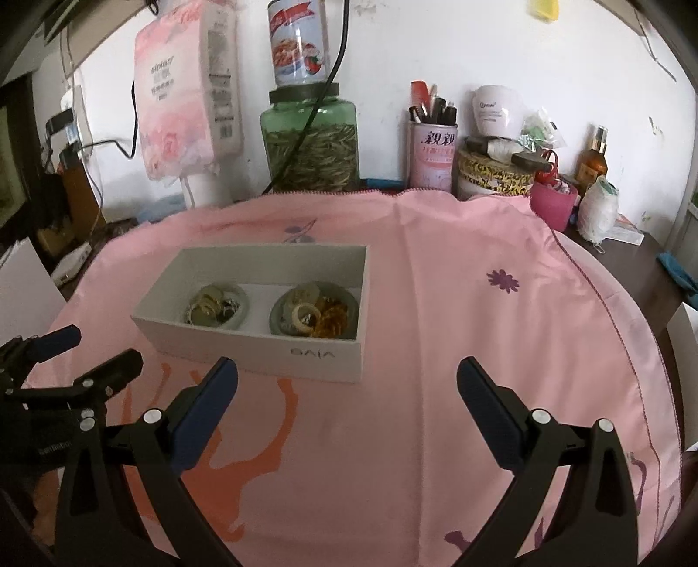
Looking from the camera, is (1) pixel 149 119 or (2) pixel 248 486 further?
(1) pixel 149 119

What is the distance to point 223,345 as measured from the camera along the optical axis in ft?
0.524

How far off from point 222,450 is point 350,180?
30.5 cm

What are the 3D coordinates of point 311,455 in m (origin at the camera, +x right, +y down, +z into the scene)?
(-0.021, 0.101, 0.135)

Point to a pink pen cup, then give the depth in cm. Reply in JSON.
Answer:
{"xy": [432, 153], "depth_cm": 28.4}

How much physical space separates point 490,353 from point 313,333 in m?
0.130

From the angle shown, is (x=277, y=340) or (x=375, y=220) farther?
(x=375, y=220)

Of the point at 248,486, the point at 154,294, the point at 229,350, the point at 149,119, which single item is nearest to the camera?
the point at 248,486

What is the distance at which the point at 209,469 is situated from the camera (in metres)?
0.124

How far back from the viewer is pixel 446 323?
0.200 m

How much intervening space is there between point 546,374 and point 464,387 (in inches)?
4.74

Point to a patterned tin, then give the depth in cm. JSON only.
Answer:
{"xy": [495, 172], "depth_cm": 25.2}

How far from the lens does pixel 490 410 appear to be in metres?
0.074

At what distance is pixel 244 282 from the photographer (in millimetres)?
248

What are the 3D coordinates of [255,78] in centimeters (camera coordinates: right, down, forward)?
(-13.0, -29.4, 28.1)

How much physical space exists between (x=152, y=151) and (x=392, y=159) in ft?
1.133

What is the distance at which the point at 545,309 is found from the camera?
19.7 centimetres

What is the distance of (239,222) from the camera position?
0.949ft

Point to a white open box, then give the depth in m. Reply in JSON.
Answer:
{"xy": [262, 347], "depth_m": 0.154}

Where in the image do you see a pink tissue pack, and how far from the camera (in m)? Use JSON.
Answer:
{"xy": [188, 100], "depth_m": 0.223}

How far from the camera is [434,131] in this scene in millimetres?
266

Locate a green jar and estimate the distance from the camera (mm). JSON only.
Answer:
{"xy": [312, 144], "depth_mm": 269}
